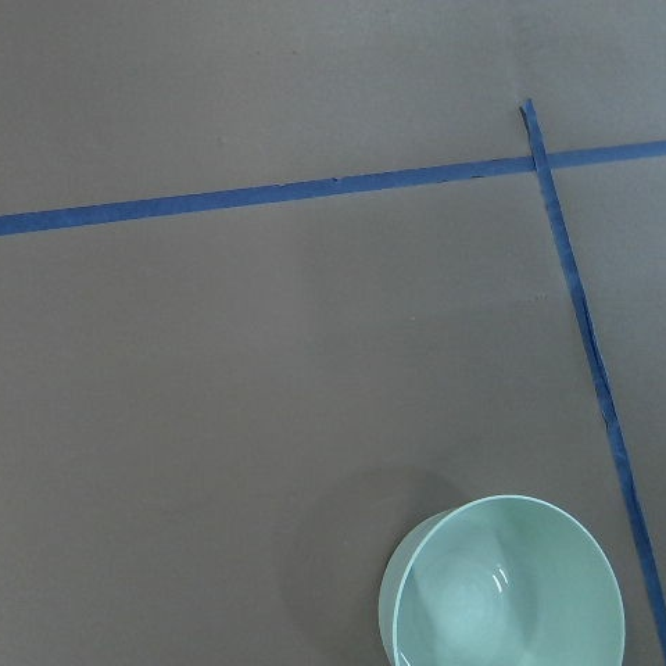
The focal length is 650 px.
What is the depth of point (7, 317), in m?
0.30
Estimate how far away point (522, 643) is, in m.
0.33
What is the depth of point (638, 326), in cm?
38.5
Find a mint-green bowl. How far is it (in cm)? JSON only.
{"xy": [500, 582], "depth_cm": 33.6}
